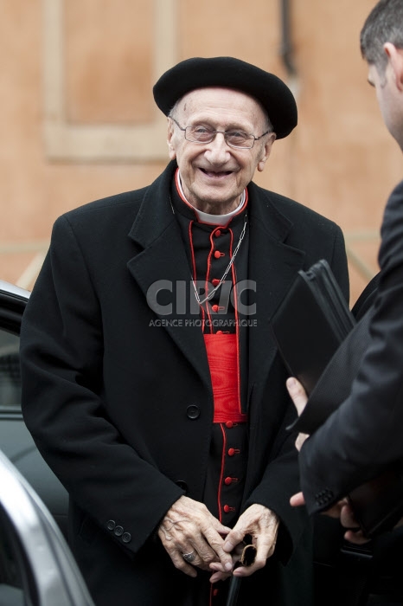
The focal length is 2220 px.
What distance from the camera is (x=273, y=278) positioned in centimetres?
607

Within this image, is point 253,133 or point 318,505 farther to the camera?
point 253,133

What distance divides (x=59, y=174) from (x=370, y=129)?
3.00 m

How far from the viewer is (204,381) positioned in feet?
18.7

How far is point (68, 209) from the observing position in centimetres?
2152

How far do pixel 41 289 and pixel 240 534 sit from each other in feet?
2.88

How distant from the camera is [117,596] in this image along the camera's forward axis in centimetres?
574

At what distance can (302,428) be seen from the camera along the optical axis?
4691mm

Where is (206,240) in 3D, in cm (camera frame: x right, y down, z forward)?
(1, -17, 616)

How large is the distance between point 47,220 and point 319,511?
17.0 metres

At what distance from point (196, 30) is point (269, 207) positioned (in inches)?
577

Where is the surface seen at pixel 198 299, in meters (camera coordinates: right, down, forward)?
(-0.01, -0.01, 5.97)

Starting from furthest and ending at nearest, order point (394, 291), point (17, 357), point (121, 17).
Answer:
point (121, 17) → point (17, 357) → point (394, 291)

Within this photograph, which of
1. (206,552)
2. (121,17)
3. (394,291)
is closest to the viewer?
(394,291)

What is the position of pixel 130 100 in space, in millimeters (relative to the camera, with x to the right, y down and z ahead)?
(-665, -1882, 20703)

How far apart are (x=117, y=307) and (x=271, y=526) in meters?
0.71

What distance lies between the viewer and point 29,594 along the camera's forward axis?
4391mm

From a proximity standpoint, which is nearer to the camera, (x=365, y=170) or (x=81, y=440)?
(x=81, y=440)

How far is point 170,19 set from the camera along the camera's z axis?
20781 mm

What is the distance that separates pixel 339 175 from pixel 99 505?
15.8 metres

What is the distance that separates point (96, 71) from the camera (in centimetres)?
2075

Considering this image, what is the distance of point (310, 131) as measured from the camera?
21156mm

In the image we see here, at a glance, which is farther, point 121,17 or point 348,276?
point 121,17
